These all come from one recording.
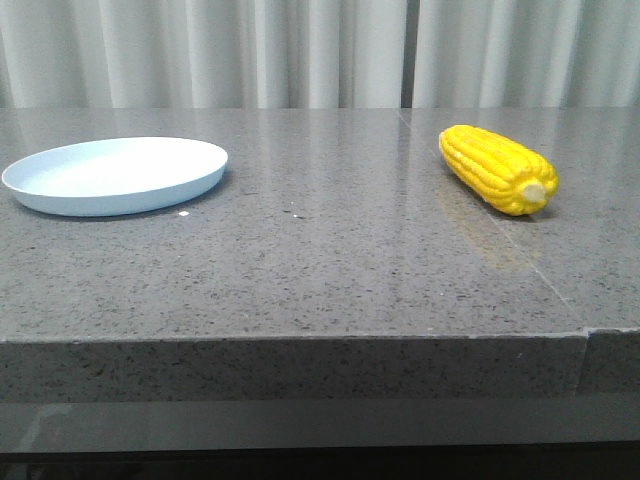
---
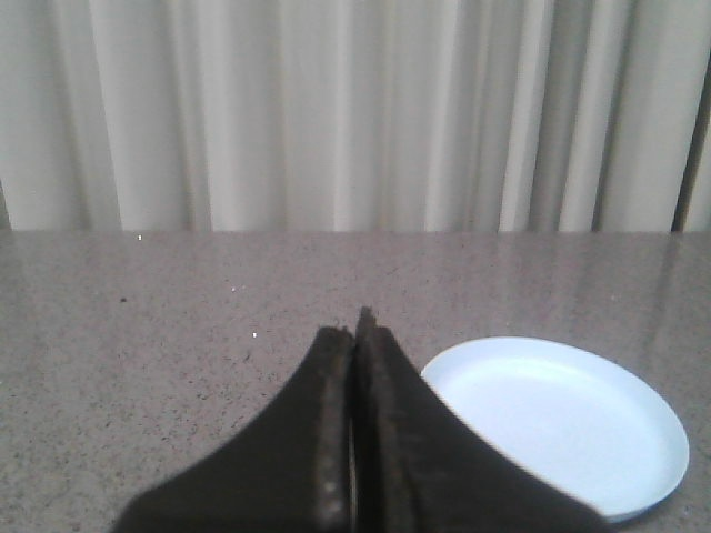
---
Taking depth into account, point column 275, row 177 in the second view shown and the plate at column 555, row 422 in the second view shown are forty-nine centimetres apart.
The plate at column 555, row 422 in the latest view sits forty-one centimetres from the camera.
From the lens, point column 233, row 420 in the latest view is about forty-one centimetres away.
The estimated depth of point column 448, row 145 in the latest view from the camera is seventy-three centimetres.
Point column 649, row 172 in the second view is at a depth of seventy-six centimetres.
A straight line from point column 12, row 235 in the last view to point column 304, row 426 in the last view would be eighty-two centimetres long.
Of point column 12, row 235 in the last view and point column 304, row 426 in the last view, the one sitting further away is point column 12, row 235 in the last view.
